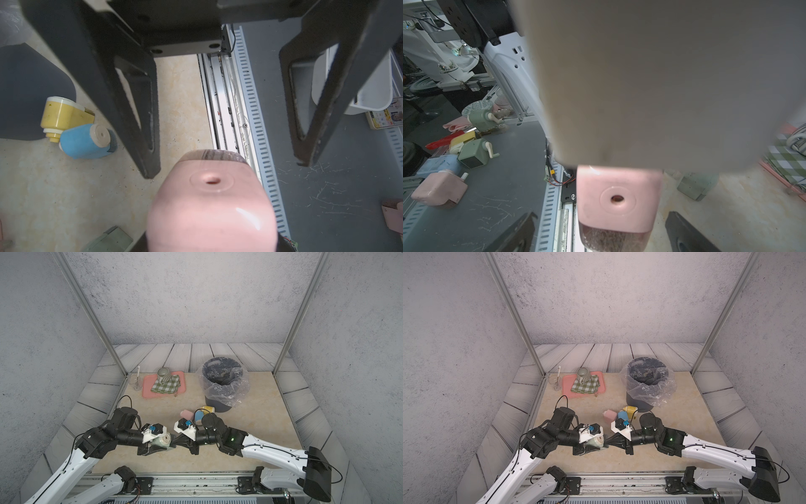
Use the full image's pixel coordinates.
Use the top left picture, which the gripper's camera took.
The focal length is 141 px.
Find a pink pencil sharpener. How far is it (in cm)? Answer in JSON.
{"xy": [209, 206], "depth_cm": 5.1}
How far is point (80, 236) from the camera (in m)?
0.290
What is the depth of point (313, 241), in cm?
31.6
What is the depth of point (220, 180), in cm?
6.3
